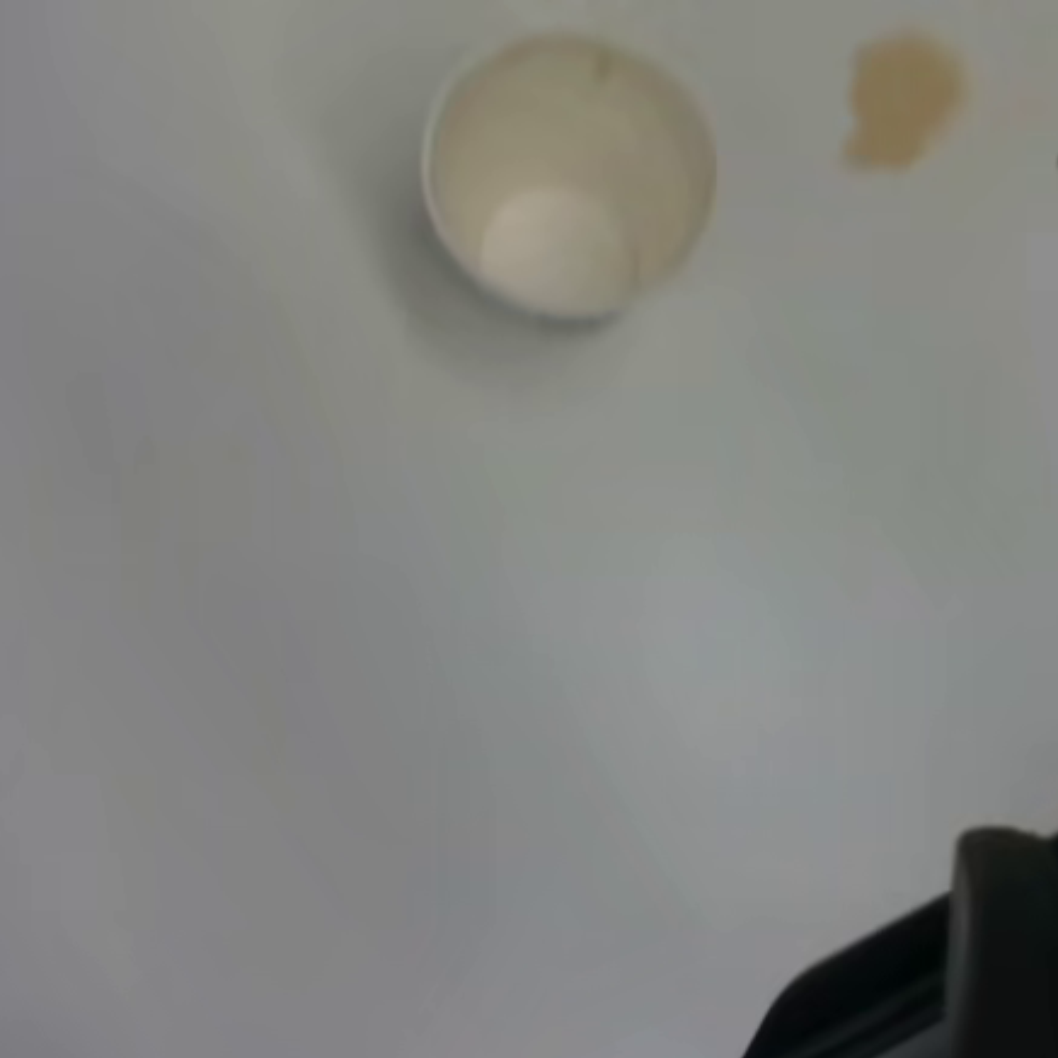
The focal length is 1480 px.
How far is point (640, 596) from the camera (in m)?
0.56
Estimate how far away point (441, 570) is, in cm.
55.2
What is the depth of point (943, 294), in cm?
58.8
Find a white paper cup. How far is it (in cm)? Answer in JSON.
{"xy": [567, 177], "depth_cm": 56.2}
